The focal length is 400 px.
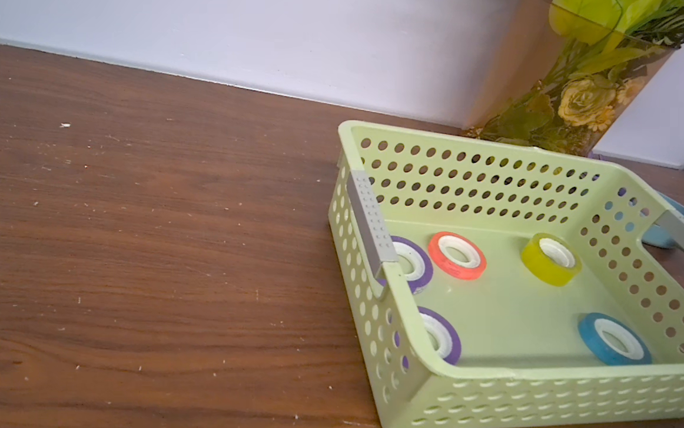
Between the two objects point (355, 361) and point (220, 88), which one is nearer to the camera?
point (355, 361)

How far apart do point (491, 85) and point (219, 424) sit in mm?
498

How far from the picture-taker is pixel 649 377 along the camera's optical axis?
226 millimetres

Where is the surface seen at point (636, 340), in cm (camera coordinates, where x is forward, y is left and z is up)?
(35.5, -24.7, -10.2)

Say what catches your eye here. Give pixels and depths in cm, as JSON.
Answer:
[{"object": "boxed orange-red roll", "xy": [457, 255], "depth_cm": 38.0}, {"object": "yellow roll", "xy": [550, 259], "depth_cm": 38.6}, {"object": "blue roll", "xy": [612, 337], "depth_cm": 35.8}]

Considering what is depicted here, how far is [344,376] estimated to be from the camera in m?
0.252

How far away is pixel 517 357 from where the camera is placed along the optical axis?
30.7cm

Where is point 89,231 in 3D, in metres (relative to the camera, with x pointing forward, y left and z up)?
(0.278, 0.189, -0.013)

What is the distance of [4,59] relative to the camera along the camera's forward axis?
414mm

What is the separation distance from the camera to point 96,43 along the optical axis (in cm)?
48.5

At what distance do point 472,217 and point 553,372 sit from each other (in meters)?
0.225

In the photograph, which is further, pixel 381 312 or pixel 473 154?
pixel 473 154

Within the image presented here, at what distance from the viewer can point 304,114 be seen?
20.27 inches

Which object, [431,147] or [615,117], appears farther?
[615,117]

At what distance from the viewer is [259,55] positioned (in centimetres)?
53.4

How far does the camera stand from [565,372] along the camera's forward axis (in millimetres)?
206

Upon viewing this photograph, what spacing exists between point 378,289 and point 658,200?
29.9cm

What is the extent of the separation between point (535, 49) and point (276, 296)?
39.4cm
